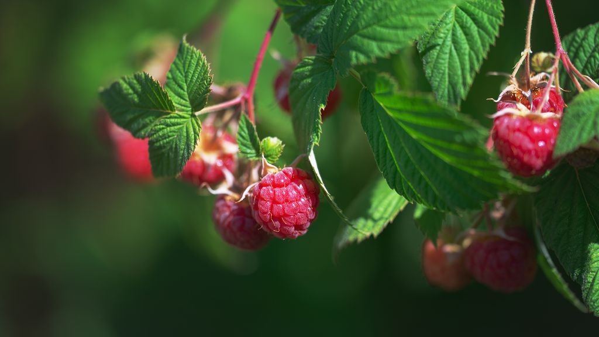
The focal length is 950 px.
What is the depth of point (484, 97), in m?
0.316
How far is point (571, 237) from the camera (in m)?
0.234
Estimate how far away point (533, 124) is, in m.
0.209
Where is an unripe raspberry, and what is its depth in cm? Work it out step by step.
Pixel: (502, 260)
Opposite edges: (465, 258), (536, 262)
Size in pixels = sqrt((536 - 465)^2 + (262 - 258)^2) = 71 px
Actual size: about 2.0 cm
Distance = focal length * actual size / size in pixels = 950 * 2.0 / 71 = 26.8 cm
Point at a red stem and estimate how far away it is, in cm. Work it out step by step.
Pixel: (257, 66)
Opposite edges: (248, 116), (278, 8)
Size in pixels = sqrt((278 - 248)^2 + (116 - 8)^2) = 112 px
Actual size: about 3.1 cm
Distance = focal length * actual size / size in pixels = 950 * 3.1 / 112 = 26.3 cm
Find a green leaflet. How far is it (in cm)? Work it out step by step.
Pixel: (430, 150)
Opposite edges: (359, 99), (496, 197)
Size in pixels = sqrt((496 - 359)^2 + (197 - 99)^2) = 168 px
Actual size: about 3.7 cm
Distance = focal length * actual size / size in pixels = 950 * 3.7 / 168 = 20.9 cm
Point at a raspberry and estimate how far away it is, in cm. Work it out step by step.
Pixel: (526, 131)
Opposite edges: (519, 175), (536, 86)
Size in pixels = sqrt((536 - 519)^2 + (175 - 86)^2) = 91 px
Actual size: about 2.0 cm
Distance = focal length * actual size / size in pixels = 950 * 2.0 / 91 = 20.9 cm
